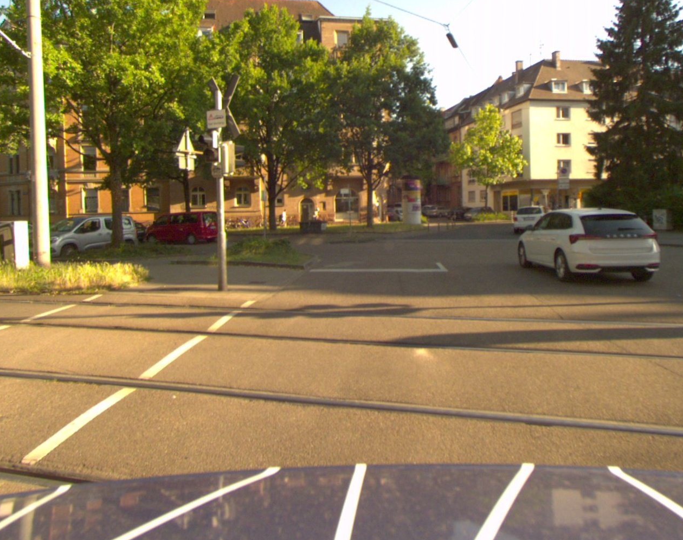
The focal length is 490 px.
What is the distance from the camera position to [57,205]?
1688 inches

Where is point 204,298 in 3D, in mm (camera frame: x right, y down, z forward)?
(-2613, 501, 9728)

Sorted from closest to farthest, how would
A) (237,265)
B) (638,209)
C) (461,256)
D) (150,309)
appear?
1. (150,309)
2. (237,265)
3. (461,256)
4. (638,209)

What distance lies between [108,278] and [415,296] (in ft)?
21.2

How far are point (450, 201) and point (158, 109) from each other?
2322 inches

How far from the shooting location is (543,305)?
8.16 meters

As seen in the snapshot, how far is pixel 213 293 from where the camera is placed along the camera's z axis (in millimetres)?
10150

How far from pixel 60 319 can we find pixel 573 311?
818 centimetres

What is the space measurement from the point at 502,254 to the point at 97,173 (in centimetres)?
3783

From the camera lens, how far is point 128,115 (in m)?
18.3

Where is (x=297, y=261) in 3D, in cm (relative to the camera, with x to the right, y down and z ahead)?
(-138, -31, 1587)

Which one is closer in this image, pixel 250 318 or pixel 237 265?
pixel 250 318

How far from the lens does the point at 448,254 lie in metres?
17.7

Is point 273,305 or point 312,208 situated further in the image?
point 312,208

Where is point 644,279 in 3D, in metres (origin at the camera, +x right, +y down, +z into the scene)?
(5.35, 0.16, 8.54)

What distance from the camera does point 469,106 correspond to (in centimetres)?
6535

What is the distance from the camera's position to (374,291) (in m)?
10.2

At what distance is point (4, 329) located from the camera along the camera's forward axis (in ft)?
25.5

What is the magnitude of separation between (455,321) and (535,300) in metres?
2.20

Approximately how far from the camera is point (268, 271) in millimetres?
14015

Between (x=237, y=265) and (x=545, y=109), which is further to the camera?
(x=545, y=109)

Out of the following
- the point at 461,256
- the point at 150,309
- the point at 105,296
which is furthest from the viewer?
the point at 461,256

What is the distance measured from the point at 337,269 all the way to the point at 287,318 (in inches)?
266
